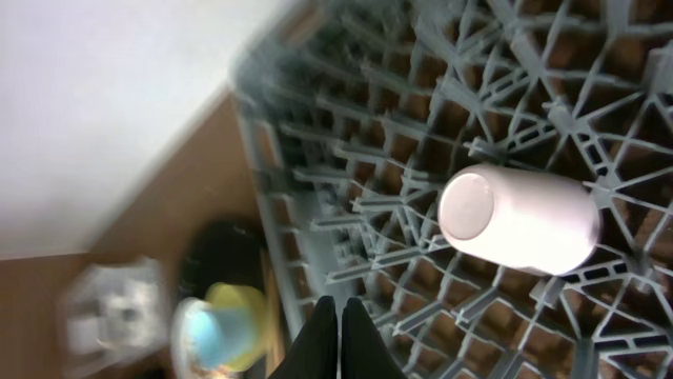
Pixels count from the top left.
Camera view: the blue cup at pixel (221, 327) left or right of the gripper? left
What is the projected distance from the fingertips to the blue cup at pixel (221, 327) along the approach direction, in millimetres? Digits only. 251
